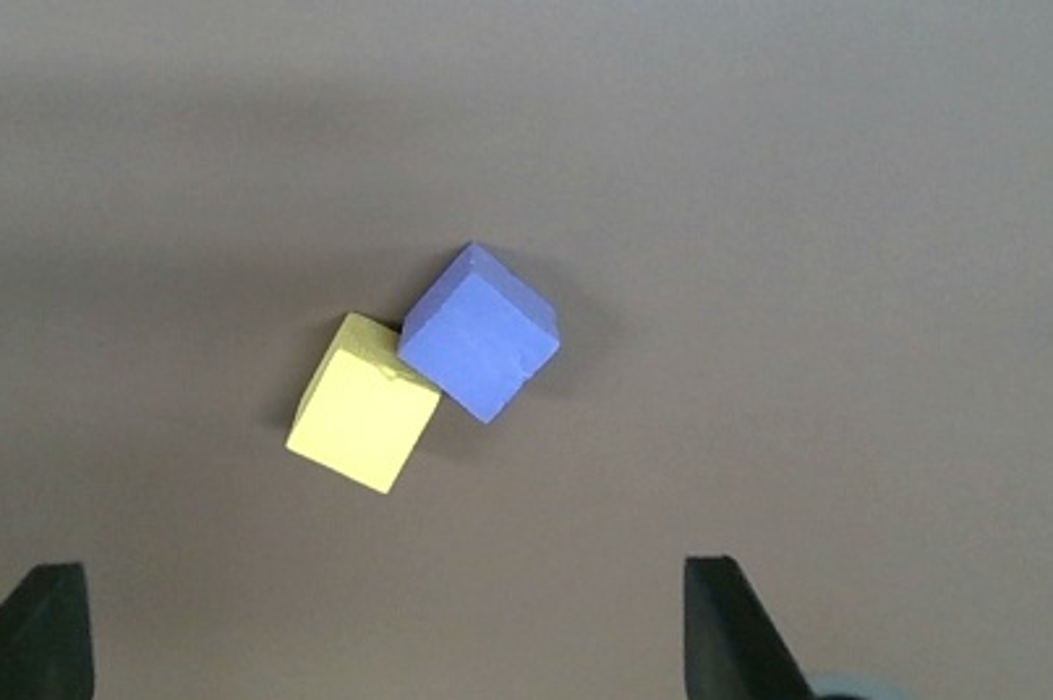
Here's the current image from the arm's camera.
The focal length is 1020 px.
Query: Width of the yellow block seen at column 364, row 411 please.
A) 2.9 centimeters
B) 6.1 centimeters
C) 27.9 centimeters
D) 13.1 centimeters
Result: B) 6.1 centimeters
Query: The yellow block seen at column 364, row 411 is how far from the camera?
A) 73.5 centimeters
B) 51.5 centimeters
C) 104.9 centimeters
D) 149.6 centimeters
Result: B) 51.5 centimeters
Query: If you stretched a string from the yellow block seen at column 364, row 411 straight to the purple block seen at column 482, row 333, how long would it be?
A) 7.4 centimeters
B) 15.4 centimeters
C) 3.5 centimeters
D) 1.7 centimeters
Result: A) 7.4 centimeters
